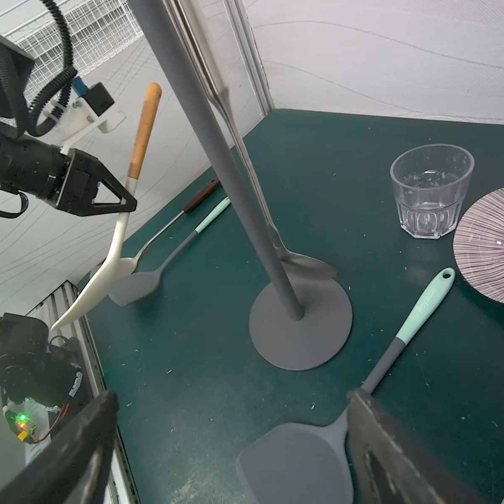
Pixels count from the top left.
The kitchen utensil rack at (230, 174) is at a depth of 234 mm.
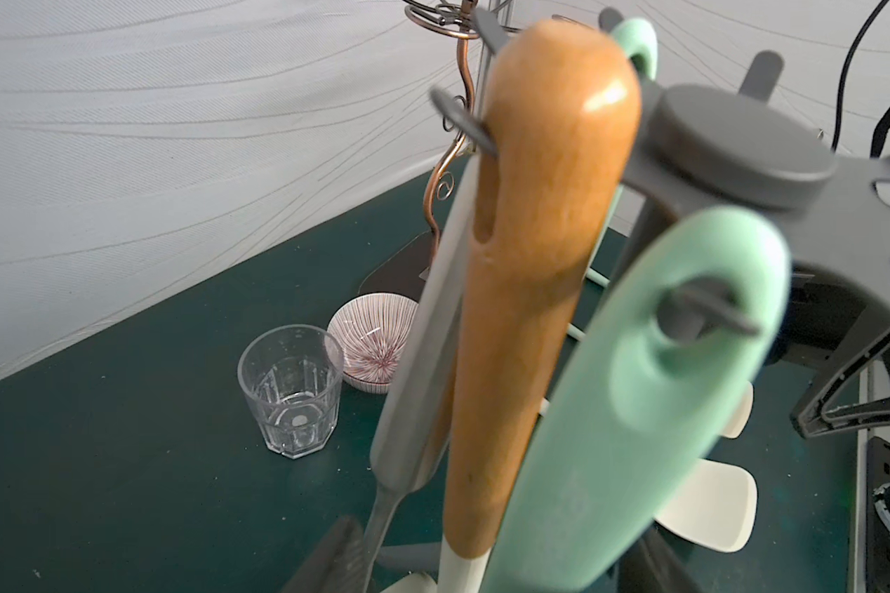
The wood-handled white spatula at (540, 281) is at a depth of 65 mm.
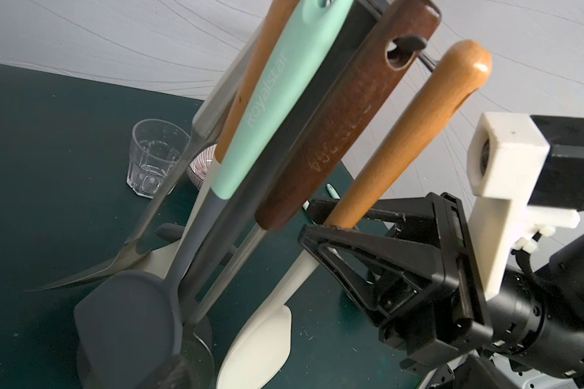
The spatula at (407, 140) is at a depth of 137 mm.
